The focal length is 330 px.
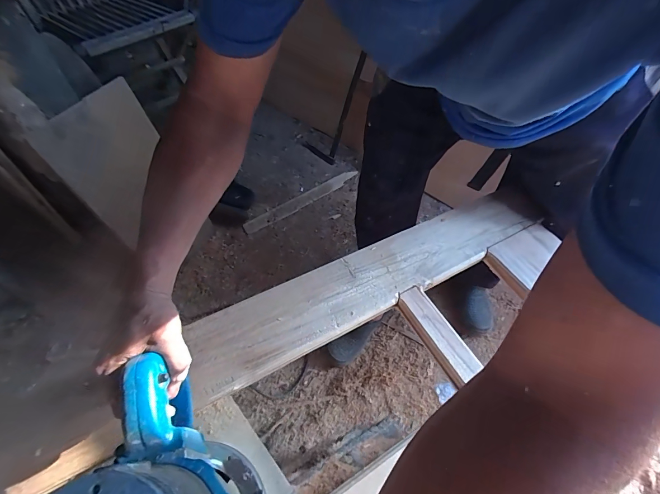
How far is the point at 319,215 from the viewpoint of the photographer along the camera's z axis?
126.5 cm

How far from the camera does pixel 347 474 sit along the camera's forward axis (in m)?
0.42

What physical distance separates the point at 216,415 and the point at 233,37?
1.436 feet

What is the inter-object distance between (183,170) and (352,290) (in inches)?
11.77

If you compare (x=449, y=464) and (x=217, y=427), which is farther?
(x=217, y=427)

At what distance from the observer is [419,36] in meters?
0.23

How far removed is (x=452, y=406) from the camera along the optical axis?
8.04 inches

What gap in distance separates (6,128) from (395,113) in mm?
739

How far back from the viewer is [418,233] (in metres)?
0.61

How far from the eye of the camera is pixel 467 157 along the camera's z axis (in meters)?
1.29

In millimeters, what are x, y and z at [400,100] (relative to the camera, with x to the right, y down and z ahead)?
(117, -241, 540)

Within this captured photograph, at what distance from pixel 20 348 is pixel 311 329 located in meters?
1.00

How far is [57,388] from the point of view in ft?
3.01

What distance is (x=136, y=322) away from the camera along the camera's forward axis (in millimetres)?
319

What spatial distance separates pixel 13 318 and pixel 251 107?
109.1cm

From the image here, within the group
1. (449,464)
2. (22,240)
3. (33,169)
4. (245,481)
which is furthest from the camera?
(22,240)

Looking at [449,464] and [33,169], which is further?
[33,169]

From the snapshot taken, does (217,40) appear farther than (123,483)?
Yes

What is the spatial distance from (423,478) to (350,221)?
109.8cm

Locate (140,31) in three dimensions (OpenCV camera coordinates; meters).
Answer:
(-0.636, -0.723, 1.098)

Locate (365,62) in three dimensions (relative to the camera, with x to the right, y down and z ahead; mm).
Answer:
(131, -680, 1210)

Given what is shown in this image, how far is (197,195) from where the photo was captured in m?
0.37

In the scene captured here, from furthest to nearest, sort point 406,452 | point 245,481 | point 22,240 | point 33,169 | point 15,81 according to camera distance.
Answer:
point 22,240, point 33,169, point 15,81, point 245,481, point 406,452
